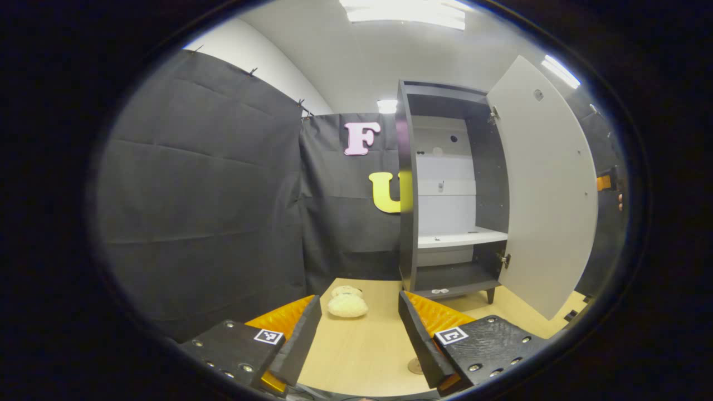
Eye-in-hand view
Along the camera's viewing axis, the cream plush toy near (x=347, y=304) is 51.0 centimetres out.
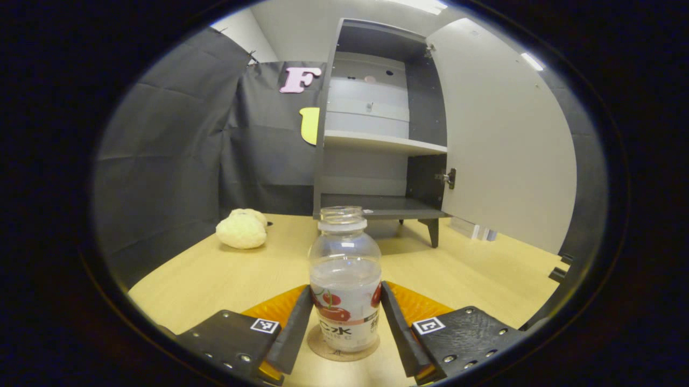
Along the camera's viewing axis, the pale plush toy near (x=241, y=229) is 37.8 centimetres out.
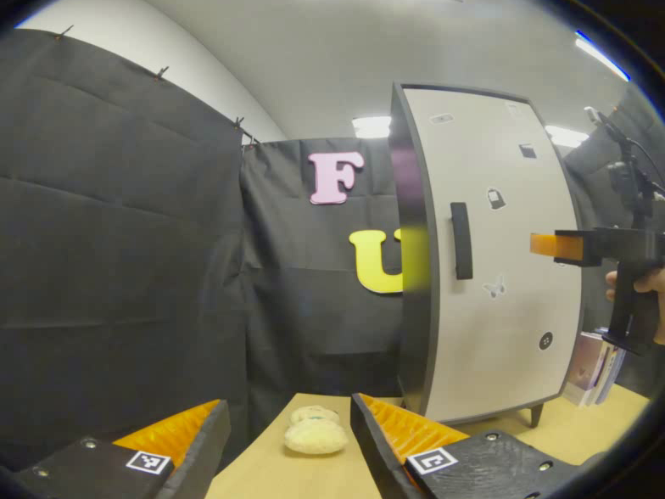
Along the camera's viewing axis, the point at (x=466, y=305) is 43.7 centimetres out.
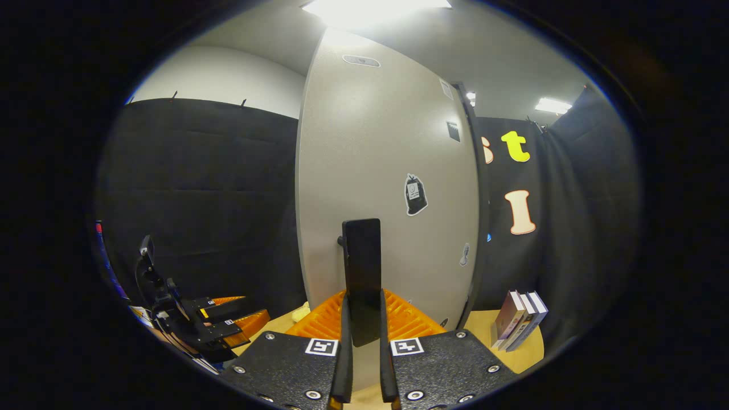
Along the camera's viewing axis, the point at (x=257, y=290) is 89.6 centimetres out.
